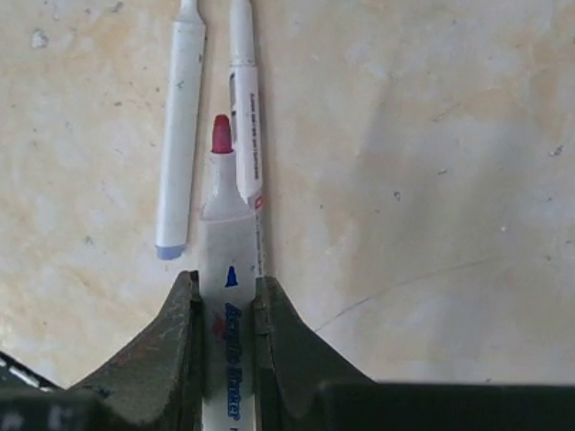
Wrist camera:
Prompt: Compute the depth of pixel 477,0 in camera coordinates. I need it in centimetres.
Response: About 17.2 centimetres.

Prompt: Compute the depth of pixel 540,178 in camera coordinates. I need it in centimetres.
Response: About 17.8 centimetres.

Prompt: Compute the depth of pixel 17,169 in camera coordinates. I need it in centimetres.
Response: About 25.3 centimetres.

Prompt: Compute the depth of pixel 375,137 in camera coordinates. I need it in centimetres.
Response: About 19.2 centimetres.

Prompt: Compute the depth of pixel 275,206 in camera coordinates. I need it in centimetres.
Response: About 21.1 centimetres.

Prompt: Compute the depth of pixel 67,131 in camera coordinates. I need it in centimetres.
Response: About 23.7 centimetres.

